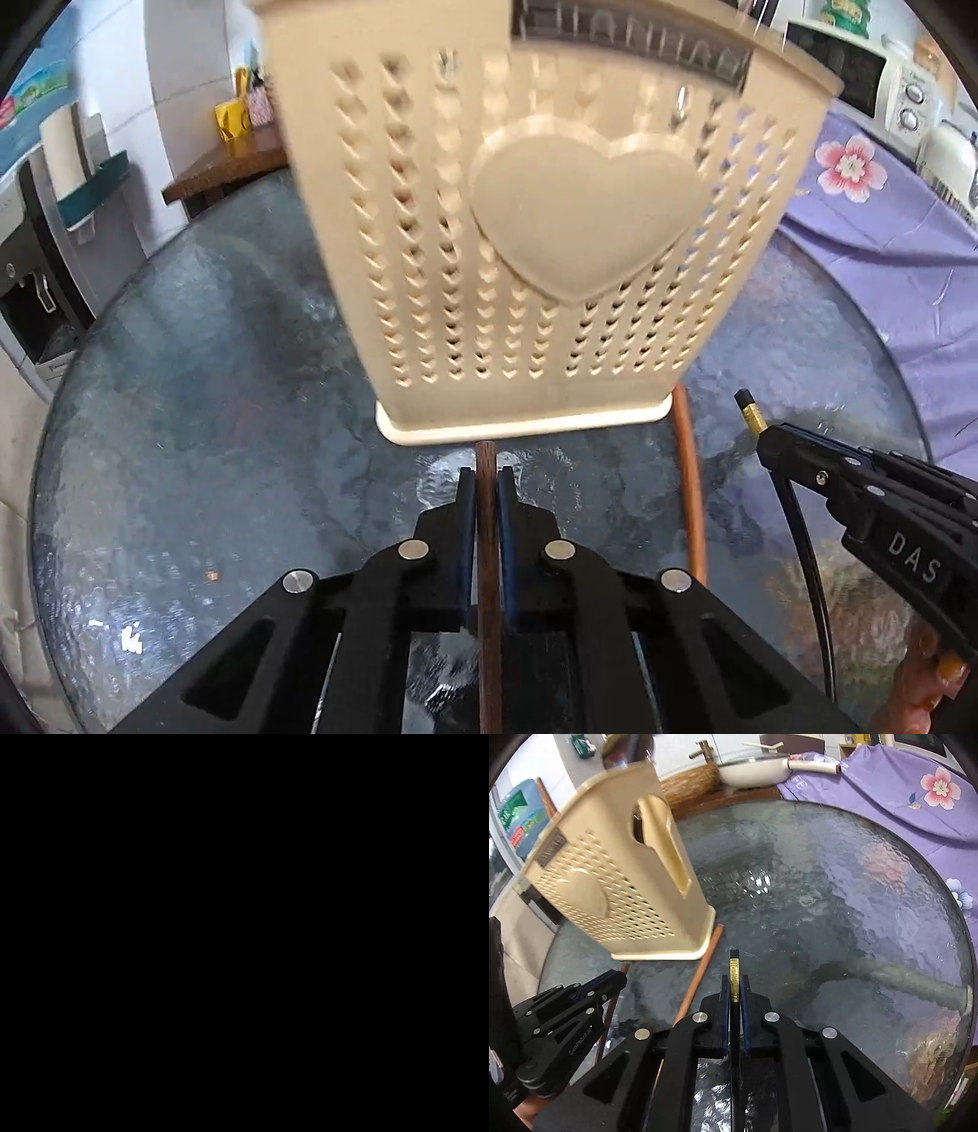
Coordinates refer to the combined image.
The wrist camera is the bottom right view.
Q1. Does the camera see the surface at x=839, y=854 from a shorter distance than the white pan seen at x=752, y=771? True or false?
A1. True.

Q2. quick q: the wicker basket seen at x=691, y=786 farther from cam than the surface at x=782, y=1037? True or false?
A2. True.

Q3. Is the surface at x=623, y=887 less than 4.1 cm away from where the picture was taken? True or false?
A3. False.

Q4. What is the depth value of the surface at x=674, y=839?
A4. Approximately 12.1 cm.

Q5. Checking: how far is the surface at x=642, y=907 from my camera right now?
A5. Approximately 11.6 cm.

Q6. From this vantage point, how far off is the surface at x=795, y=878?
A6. Approximately 19.9 cm.

